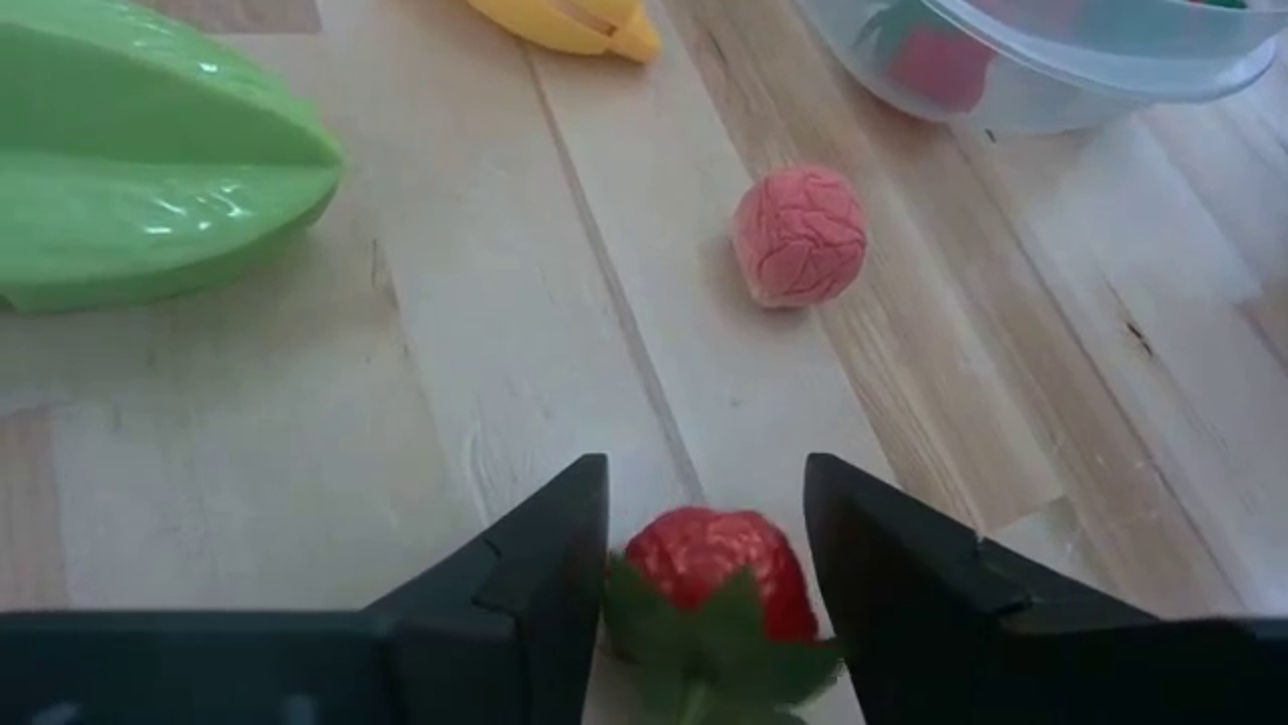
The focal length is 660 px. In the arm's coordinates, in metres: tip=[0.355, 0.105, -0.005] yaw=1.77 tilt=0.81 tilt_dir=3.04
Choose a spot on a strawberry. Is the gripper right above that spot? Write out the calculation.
Strawberry: pixel (717, 570)
Where the gripper would land: (679, 496)
Offset right in the image ≈ -0.002 m
Offset up in the image ≈ -0.016 m
Image right, in the arm's axes = (cos(yaw), sin(yaw)) = (cos(1.77), sin(1.77)) = (-0.198, 0.980)
Image up, in the arm's axes = (-sin(yaw), cos(yaw)) = (-0.980, -0.198)
Move = offset right × image right + offset up × image up = -0.002 × (-0.198, 0.980) + (-0.016) × (-0.980, -0.198) = (0.016, 0.001) m
New position = tip + move = (0.355, 0.105) + (0.016, 0.001) = (0.371, 0.106) m
Length of the move = √(0.016² + 0.001²) = 0.016 m
Lined up (within 0.02 m)? 0.016 < 0.02, so yes
